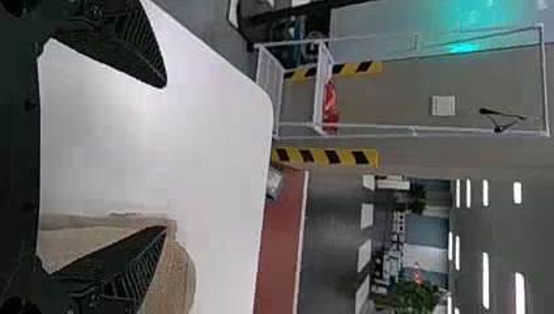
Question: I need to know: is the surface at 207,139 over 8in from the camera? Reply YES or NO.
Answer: YES

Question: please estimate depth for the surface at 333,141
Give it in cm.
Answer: 194.0cm

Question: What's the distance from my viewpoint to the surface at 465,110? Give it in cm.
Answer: 164.2cm

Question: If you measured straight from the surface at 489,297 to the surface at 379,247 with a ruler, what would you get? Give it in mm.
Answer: 3418mm

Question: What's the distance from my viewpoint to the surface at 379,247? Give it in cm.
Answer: 954.1cm

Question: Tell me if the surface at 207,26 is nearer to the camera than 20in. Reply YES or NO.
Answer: NO

